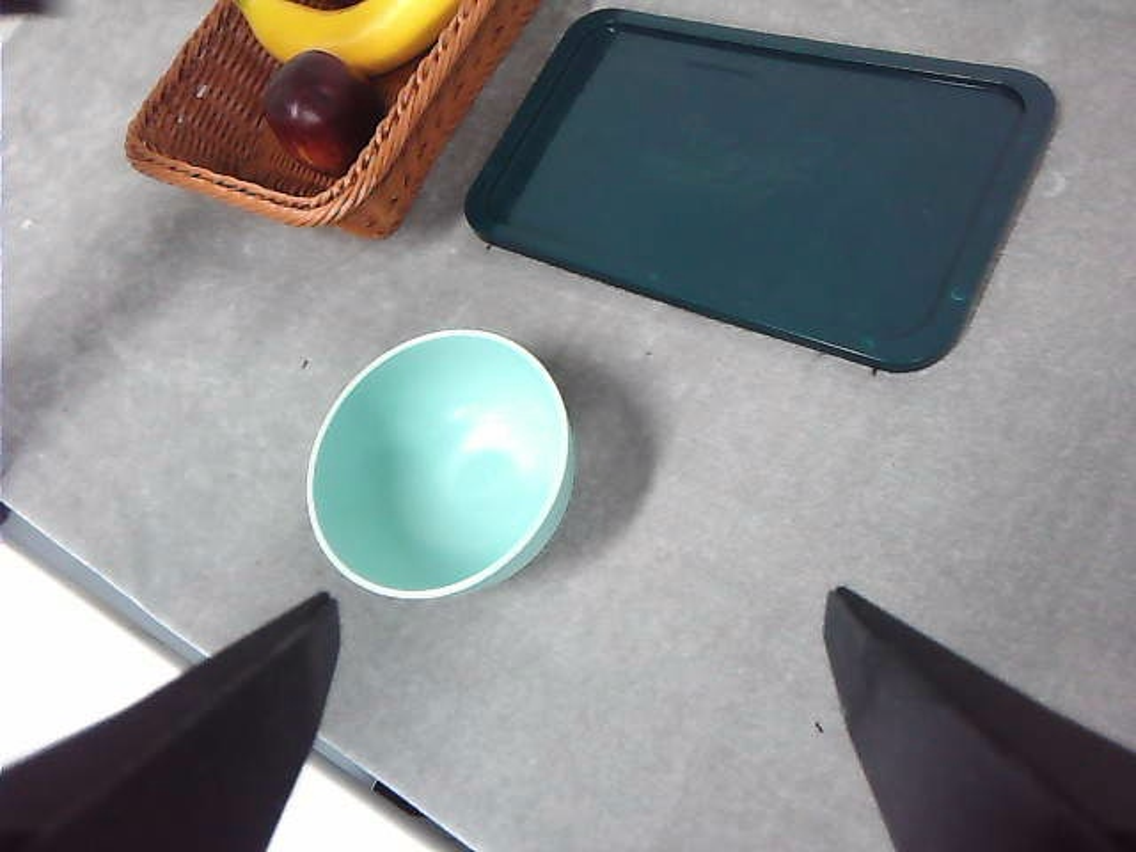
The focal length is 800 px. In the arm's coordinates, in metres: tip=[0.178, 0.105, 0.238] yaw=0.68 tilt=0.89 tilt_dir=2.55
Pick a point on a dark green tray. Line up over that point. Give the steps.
Dark green tray: pixel (813, 194)
Spot straight below the gripper: (773, 746)
Error right in the image ~ 0.044 m
Error up in the image ~ 0.247 m
Image right, in the arm's axes = (cos(yaw), sin(yaw)) = (cos(0.68), sin(0.68)) = (0.778, 0.629)
Image up, in the arm's axes = (-sin(yaw), cos(yaw)) = (-0.629, 0.778)
Move = error right * image right + error up * image up = 0.044 * (0.778, 0.629) + 0.247 * (-0.629, 0.778) = (-0.121, 0.220) m
Goal = tip + move = (0.178, 0.105) + (-0.121, 0.220) = (0.057, 0.325) m
Length of the move = sqrt((-0.121)**2 + 0.220**2) = 0.251 m
Lined up already (within 0.02 m)? 0.251 >= 0.02, so no
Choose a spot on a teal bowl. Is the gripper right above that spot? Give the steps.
Teal bowl: pixel (439, 469)
Spot straight below the gripper: (773, 746)
Error right in the image ~ -0.144 m
Error up in the image ~ 0.124 m
Image right, in the arm's axes = (cos(yaw), sin(yaw)) = (cos(0.68), sin(0.68)) = (0.778, 0.629)
Image up, in the arm's axes = (-sin(yaw), cos(yaw)) = (-0.629, 0.778)
Move = error right * image right + error up * image up = -0.144 * (0.778, 0.629) + 0.124 * (-0.629, 0.778) = (-0.190, 0.006) m
Goal = tip + move = (0.178, 0.105) + (-0.190, 0.006) = (-0.012, 0.111) m
Length of the move = sqrt((-0.190)**2 + 0.006**2) = 0.190 m
Lined up (within 0.02 m)? 0.190 >= 0.02, so no
